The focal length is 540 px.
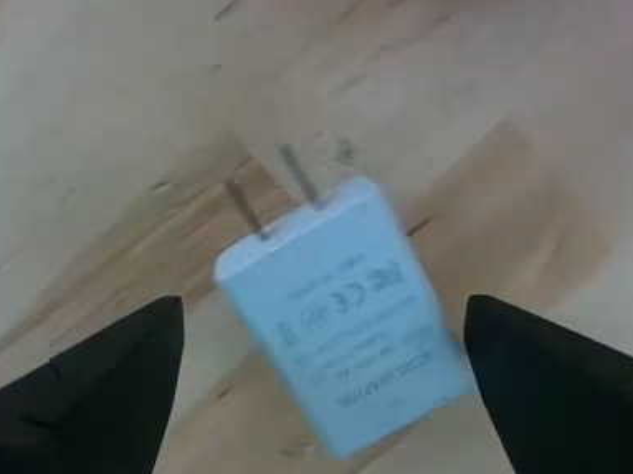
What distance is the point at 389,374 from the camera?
110 millimetres

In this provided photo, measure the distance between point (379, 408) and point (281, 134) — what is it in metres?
0.06

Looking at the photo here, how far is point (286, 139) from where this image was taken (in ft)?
0.39

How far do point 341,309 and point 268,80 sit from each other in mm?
51

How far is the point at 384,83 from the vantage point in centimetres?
11.8

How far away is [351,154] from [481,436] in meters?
0.08

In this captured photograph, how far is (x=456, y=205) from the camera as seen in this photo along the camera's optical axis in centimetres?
12.7

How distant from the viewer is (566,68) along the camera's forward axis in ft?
0.41

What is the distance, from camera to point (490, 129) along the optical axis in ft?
0.41

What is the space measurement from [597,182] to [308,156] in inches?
2.75

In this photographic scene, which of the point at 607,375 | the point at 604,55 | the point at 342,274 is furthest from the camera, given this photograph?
the point at 604,55

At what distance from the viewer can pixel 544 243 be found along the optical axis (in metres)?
0.13

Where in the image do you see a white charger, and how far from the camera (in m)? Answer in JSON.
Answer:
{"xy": [344, 316], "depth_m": 0.106}

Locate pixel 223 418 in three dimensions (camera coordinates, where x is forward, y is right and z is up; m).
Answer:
(0.130, -0.023, -0.044)

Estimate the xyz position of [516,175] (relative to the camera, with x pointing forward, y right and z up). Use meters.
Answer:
(0.128, 0.046, 0.014)

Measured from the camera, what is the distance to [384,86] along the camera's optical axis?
0.12 meters

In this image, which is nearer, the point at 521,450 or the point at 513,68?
the point at 521,450
